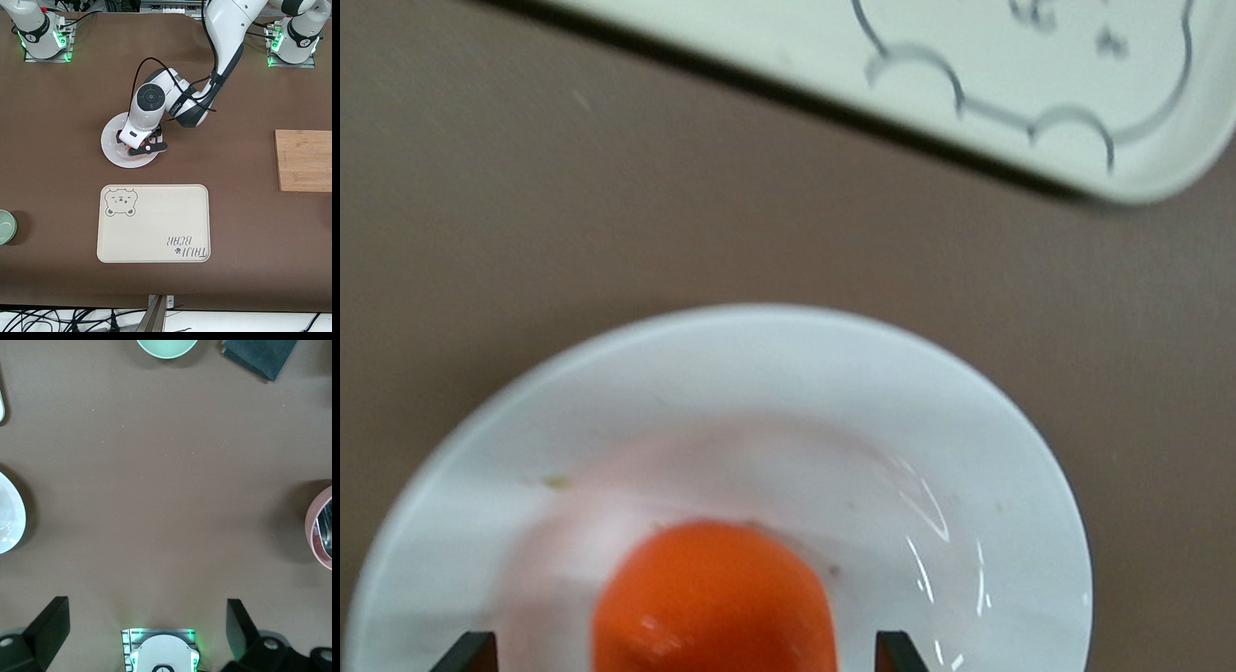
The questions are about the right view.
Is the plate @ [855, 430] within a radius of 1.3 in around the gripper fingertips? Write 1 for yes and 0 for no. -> 0
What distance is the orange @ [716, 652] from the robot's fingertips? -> Roughly 0.9 cm.
